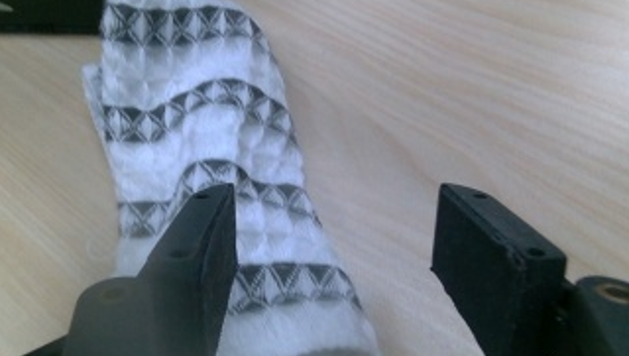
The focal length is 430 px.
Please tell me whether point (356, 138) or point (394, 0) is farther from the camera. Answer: Point (394, 0)
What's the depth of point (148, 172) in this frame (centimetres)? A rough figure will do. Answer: 15cm
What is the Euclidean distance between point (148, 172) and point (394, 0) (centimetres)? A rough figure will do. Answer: 14cm
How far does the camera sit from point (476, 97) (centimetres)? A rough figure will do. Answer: 19cm
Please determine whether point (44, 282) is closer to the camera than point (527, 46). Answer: Yes
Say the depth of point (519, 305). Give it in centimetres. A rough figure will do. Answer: 7cm
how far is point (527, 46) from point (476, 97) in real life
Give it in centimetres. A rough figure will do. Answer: 4cm
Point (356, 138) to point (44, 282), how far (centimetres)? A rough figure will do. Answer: 13cm
